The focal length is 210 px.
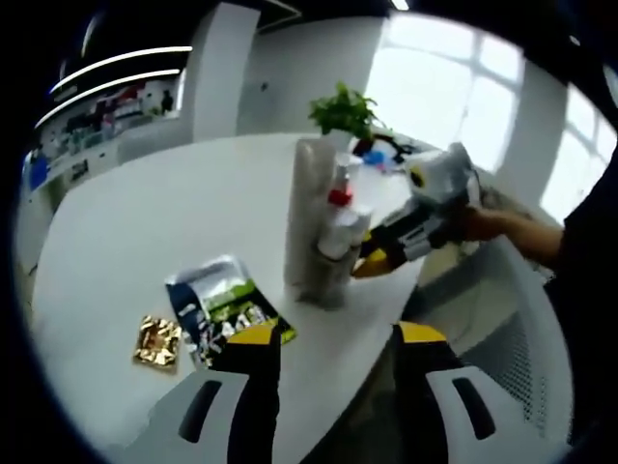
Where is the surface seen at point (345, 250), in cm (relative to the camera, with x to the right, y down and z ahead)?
(1.6, 1.2, 20.1)

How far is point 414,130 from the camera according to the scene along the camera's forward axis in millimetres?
1854

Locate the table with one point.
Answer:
[145,221]

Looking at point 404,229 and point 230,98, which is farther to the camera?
point 230,98

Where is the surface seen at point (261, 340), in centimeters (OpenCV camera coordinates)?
(-3.3, 4.9, 8.6)

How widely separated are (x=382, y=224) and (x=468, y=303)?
0.526 feet

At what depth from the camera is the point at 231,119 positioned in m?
2.271

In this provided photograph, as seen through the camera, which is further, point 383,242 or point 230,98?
point 230,98

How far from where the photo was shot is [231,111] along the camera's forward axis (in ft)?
7.167

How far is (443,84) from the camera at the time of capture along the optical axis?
1424 millimetres

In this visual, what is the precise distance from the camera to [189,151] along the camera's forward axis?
2.271 ft

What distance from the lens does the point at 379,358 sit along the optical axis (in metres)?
0.204

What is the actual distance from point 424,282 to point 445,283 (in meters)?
0.049

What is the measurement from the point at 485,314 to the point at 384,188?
21.72 inches

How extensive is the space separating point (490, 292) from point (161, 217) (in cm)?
56.6

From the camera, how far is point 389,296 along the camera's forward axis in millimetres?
282

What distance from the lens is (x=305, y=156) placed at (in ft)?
0.468

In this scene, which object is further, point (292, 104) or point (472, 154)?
point (292, 104)
